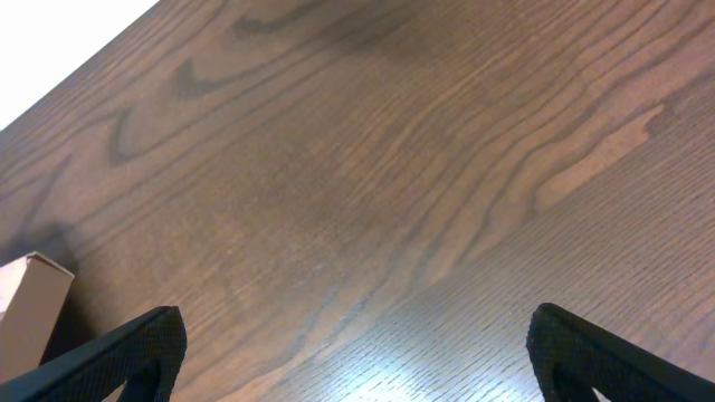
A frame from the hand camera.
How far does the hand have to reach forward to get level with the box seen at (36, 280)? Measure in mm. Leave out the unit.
174
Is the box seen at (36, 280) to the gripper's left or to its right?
left
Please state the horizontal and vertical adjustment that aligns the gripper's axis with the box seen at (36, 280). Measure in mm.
left 270 and down 117
